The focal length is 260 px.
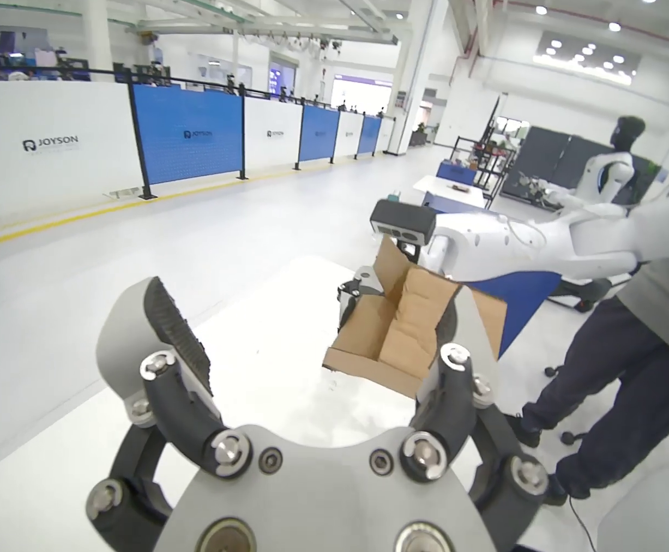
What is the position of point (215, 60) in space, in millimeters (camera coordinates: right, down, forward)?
(-2644, -4784, 5484)

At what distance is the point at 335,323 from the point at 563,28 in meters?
8.028

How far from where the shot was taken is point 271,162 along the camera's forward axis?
3953 millimetres

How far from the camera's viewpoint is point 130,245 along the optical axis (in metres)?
1.861

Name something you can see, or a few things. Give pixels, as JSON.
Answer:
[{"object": "person", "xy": [611, 355]}]

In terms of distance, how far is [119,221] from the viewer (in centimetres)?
210.4

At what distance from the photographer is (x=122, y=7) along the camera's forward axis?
182.79 inches

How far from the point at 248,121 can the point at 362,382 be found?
376.5cm

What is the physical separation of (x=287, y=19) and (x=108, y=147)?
17.851 ft

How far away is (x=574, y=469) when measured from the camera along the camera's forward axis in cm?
83.5

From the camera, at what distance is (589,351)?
836 mm

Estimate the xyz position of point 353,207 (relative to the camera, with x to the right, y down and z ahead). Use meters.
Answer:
(0.241, -0.886, 3.415)

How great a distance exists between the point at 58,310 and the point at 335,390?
5.488 ft

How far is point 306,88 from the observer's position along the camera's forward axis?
20.331ft

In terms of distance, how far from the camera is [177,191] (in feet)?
9.412

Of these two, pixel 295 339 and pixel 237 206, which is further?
pixel 237 206

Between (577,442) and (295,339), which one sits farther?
(577,442)

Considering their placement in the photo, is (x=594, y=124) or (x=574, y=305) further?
(x=594, y=124)
